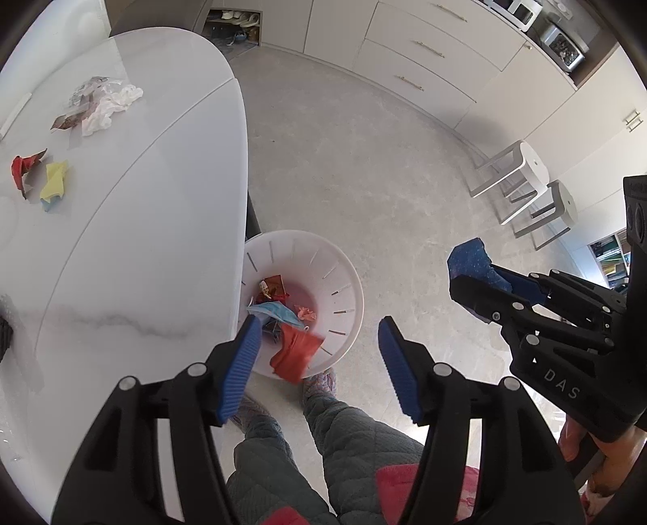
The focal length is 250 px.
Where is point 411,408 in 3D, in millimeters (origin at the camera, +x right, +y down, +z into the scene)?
(30, 48, 68)

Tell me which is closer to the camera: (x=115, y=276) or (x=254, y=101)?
(x=115, y=276)

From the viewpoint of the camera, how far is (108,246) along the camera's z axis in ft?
0.518

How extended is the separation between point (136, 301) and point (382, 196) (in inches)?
42.38

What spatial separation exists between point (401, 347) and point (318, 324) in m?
0.505

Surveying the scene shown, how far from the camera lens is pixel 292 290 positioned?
622 millimetres

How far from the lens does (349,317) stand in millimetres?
440

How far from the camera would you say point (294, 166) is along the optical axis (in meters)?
1.043

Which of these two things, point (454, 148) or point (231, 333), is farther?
point (454, 148)

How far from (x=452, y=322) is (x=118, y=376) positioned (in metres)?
1.150

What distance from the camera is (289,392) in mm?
807

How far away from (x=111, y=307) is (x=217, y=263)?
4.04 inches

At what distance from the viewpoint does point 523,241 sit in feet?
4.062

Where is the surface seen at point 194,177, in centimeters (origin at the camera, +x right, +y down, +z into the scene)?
(-10.7, -7.4, 18.7)

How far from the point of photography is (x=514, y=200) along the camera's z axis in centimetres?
128.4

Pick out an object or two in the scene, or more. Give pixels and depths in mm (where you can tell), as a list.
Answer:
- white bin [339,283]: 474 mm
- white bench [133,242]: 164 mm
- printed wrapper [69,120]
- red wrapper [24,169]

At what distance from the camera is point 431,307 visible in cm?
98.1

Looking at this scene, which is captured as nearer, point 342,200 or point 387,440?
point 387,440
